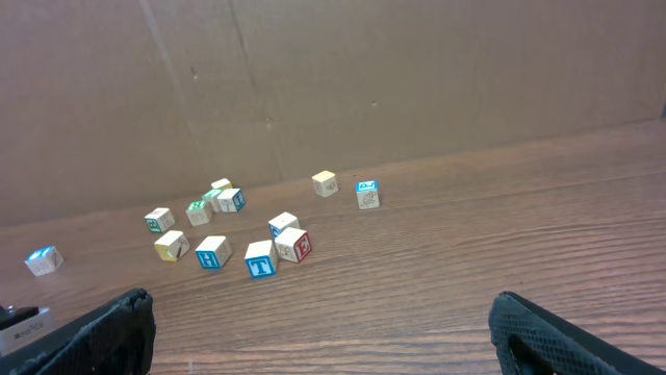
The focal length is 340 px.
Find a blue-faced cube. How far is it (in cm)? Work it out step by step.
Location: (260, 255)
Edge pixels: (258, 241), (264, 276)
Apparent span = √((264 − 258)² + (276 − 241)²) = 36 px
Actual span ≈ 4.2 cm
Depth = focal length × actual span ÷ apparent span = 340 × 4.2 ÷ 36 = 39.7 cm
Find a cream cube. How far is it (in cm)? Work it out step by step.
Location: (172, 245)
Edge pixels: (164, 234), (180, 257)
Apparent span = √((180 − 164)² + (257 − 234)²) = 28 px
Actual span ≈ 4.1 cm
Depth = focal length × actual span ÷ apparent span = 340 × 4.1 ÷ 28 = 49.8 cm
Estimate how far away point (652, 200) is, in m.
0.384
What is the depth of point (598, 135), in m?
0.555
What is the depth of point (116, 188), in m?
0.706
